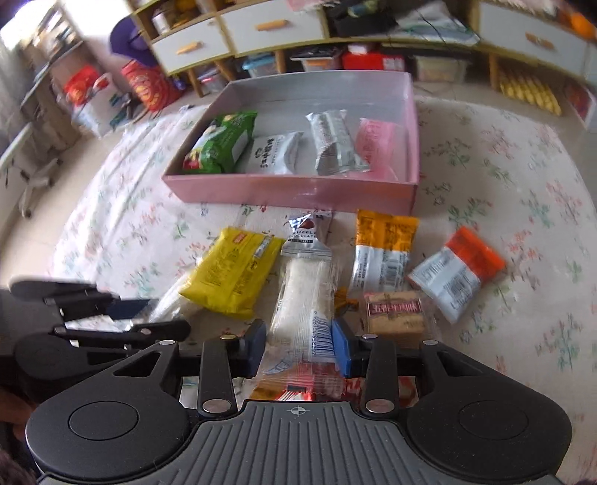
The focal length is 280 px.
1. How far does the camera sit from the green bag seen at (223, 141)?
27.0cm
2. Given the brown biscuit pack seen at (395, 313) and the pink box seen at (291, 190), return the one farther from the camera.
The pink box
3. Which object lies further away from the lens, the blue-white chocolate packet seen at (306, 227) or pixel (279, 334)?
The blue-white chocolate packet seen at (306, 227)
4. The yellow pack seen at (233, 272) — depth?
20.5cm
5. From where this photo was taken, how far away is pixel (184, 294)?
19.5cm
